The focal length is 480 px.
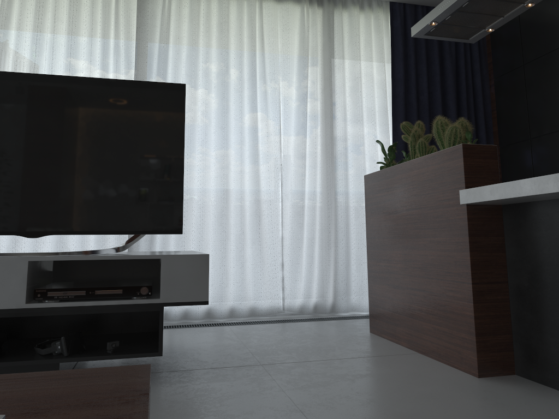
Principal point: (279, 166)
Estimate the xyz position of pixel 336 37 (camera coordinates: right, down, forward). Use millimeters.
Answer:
(472, -1080, 4030)

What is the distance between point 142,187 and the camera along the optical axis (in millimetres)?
2153

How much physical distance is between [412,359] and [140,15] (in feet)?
9.76

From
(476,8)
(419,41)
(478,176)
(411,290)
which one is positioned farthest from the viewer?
(419,41)

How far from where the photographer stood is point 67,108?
2126 millimetres

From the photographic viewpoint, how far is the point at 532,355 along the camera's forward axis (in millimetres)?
1899

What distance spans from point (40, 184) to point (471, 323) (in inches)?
74.8

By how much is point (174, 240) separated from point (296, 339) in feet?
3.93

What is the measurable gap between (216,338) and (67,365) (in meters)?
0.95

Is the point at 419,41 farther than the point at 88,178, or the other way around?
the point at 419,41

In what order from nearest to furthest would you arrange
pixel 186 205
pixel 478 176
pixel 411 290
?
pixel 478 176
pixel 411 290
pixel 186 205

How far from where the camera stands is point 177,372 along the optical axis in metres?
2.06

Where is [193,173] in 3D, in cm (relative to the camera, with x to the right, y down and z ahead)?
(-63, 5, 355)

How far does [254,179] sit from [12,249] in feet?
5.54

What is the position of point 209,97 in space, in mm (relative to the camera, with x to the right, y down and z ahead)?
(-529, -526, 3667)

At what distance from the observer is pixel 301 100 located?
12.5 ft

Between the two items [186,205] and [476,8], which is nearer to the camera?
[476,8]

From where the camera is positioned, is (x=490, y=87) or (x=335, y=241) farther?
(x=490, y=87)

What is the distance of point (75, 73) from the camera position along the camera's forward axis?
3.45 meters

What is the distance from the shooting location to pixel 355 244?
379cm

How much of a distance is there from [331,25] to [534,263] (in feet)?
8.64

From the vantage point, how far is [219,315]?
3.41m

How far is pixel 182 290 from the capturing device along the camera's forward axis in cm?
193
